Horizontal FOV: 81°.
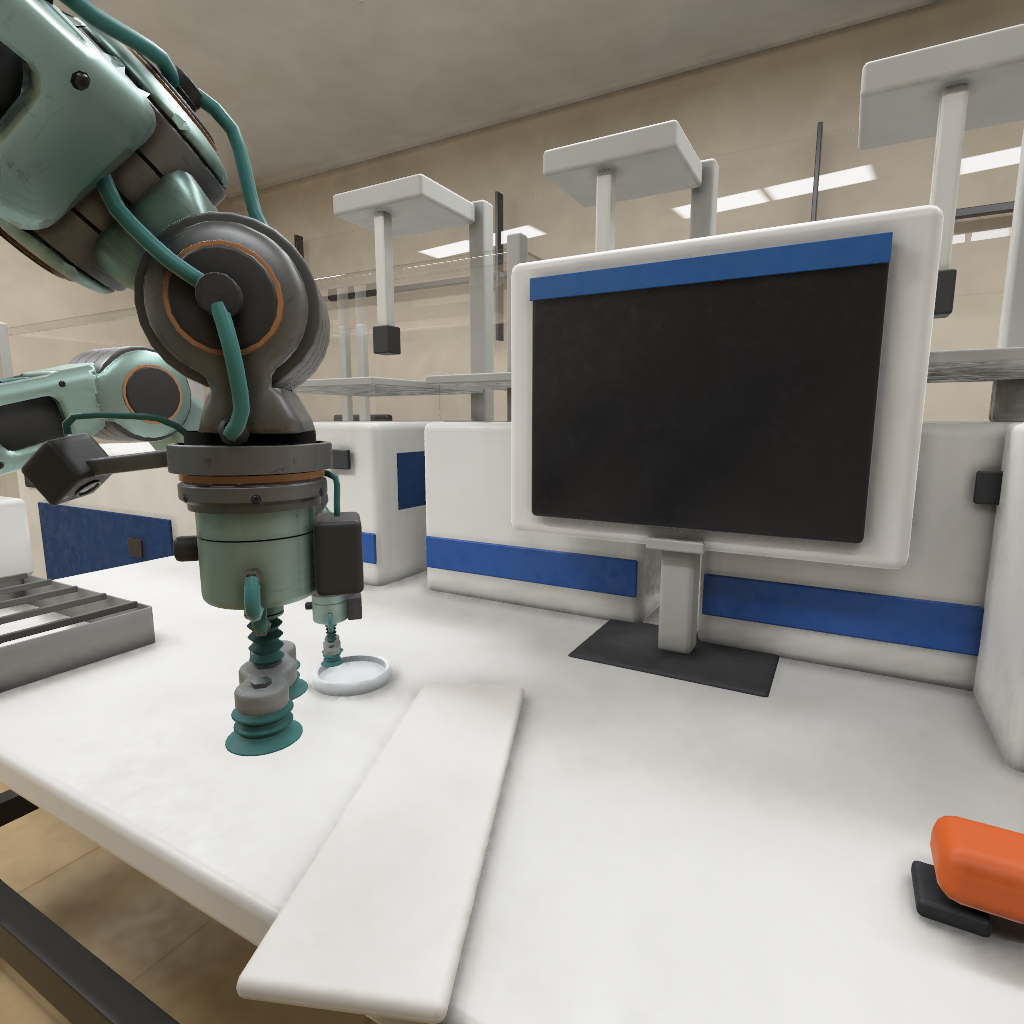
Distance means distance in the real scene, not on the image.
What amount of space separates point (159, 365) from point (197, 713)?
525 mm

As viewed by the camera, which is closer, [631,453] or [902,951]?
[902,951]

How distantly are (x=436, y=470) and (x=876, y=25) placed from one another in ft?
11.859

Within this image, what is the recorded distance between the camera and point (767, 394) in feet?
3.022

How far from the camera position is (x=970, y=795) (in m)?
0.682

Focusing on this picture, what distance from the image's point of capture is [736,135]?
11.446 ft

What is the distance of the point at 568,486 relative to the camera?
3.627 feet

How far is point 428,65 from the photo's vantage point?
3.513m

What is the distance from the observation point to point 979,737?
807mm

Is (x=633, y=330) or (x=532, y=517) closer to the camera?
(x=633, y=330)

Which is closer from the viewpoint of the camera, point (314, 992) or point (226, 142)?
point (314, 992)

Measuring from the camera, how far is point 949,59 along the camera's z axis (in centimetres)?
104.2

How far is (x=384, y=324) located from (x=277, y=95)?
3188 millimetres

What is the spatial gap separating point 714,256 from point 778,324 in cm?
14.7

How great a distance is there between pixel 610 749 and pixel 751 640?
0.451m

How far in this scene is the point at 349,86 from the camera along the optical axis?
3735 mm

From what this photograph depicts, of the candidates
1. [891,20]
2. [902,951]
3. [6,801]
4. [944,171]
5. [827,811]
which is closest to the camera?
[902,951]

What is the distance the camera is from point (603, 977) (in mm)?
460

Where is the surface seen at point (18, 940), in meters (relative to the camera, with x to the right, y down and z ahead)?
(-0.851, 0.739, 1.027)

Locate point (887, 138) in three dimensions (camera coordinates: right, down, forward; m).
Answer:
(0.804, -0.799, 1.275)

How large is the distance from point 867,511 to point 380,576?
1094 millimetres

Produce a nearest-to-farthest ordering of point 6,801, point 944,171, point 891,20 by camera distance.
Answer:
point 944,171, point 6,801, point 891,20

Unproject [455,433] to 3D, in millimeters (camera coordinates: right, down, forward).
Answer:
(-133, -184, 1399)
